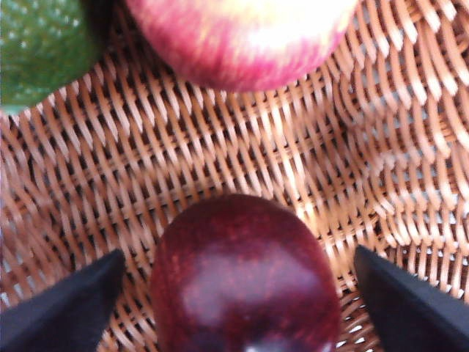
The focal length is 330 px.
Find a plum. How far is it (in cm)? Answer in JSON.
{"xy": [245, 279], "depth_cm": 9.0}
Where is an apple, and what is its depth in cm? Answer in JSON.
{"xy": [242, 37], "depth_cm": 8.1}
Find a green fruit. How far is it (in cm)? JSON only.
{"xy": [40, 48], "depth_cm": 9.6}
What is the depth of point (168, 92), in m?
0.14
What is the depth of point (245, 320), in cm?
8.7
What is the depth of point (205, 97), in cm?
14.2
